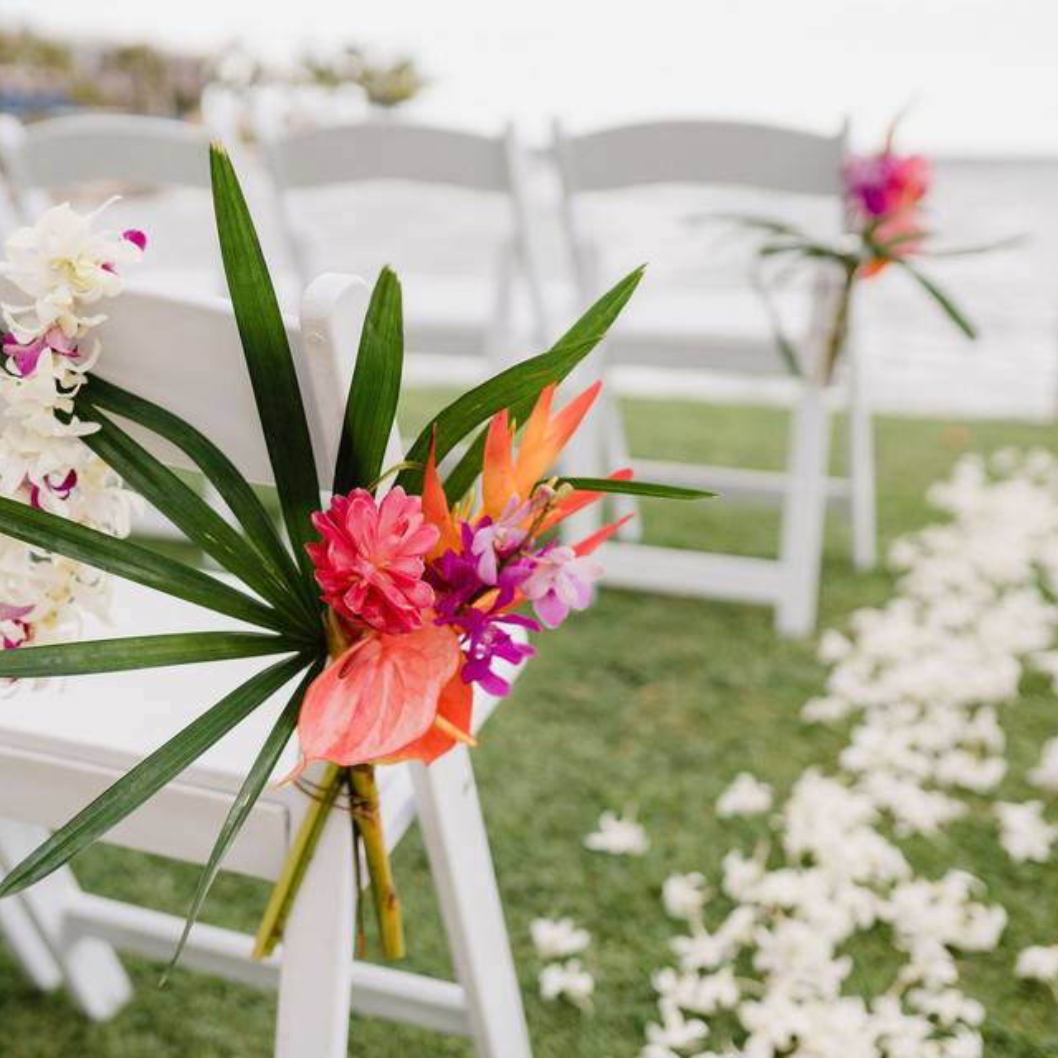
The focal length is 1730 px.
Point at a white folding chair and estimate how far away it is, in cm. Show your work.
Pixel: (724, 349)
Edges: (675, 126), (794, 632)
Apparent span = √((794 - 675)² + (632 - 126)²) = 520 px
Actual span ≈ 72.3 cm
Distance from the camera = focal length × actual span / apparent span = 1730 × 72.3 / 520 = 240.5 cm
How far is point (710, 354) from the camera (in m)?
2.428
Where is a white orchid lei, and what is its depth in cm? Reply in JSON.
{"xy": [5, 462], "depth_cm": 101.9}
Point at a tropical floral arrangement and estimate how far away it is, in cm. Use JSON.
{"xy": [314, 577], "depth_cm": 103.7}
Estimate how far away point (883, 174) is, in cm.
209.0
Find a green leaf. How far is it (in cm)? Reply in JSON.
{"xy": [80, 658], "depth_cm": 99.7}
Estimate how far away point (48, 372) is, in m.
0.978
